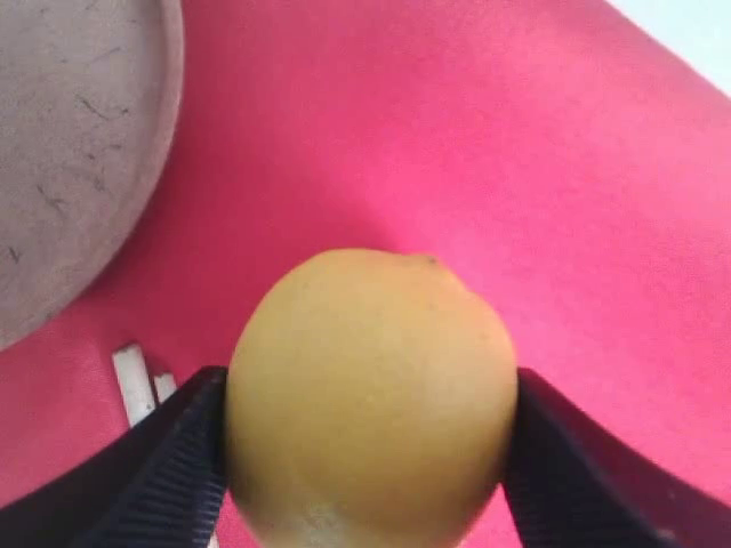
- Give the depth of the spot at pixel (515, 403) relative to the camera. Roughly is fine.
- about 10 centimetres
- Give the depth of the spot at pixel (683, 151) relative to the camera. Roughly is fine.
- about 13 centimetres
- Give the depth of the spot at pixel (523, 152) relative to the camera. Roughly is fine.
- about 14 centimetres
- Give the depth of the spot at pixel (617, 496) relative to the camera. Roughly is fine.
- about 7 centimetres
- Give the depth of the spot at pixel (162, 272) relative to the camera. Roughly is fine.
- about 14 centimetres
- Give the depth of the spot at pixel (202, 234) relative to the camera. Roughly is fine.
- about 14 centimetres
